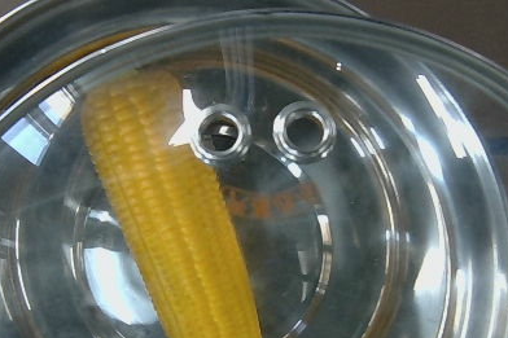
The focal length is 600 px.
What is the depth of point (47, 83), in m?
0.186
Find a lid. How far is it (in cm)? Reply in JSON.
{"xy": [223, 184], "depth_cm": 26.0}
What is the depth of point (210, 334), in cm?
26.0
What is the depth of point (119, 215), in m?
0.248
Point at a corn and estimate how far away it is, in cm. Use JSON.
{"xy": [162, 191], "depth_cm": 24.1}
